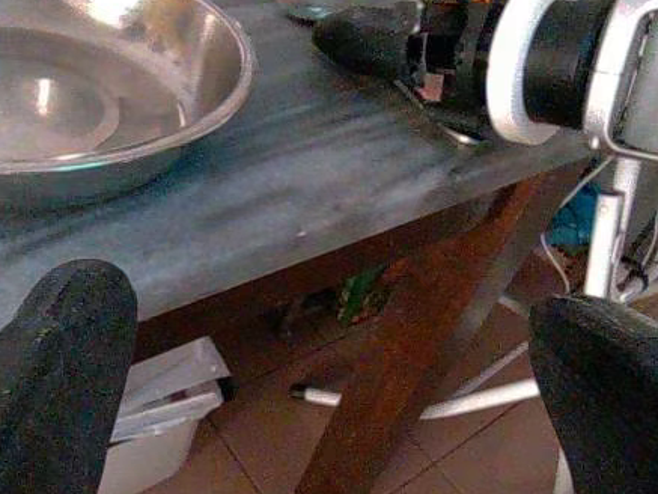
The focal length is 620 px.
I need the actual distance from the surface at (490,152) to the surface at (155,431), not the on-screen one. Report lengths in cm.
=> About 52.0cm apart.
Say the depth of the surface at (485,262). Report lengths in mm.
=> Approximately 412mm.
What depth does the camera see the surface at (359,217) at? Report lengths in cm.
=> 21.6cm.
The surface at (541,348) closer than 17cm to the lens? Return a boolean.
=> true
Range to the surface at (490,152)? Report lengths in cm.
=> I'd say 26.4cm.
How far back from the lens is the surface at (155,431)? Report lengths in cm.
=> It's roughly 64.6cm from the lens.
